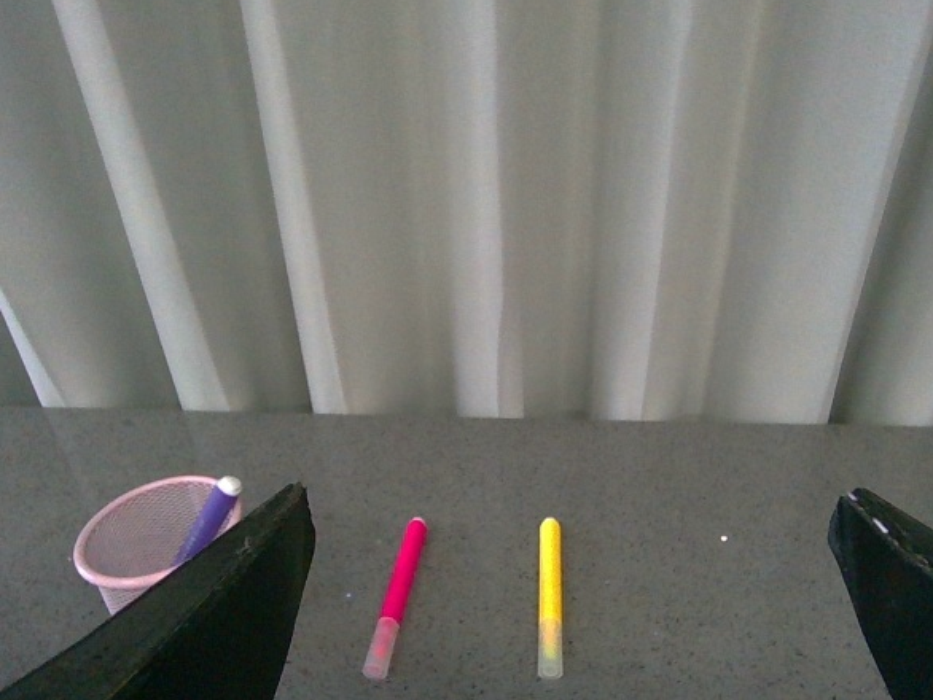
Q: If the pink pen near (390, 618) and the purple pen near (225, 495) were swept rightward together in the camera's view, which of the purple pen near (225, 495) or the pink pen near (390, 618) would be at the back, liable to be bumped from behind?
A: the purple pen
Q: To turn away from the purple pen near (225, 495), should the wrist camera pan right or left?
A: right
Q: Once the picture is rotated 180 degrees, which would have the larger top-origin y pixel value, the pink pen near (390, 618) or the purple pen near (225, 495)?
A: the purple pen
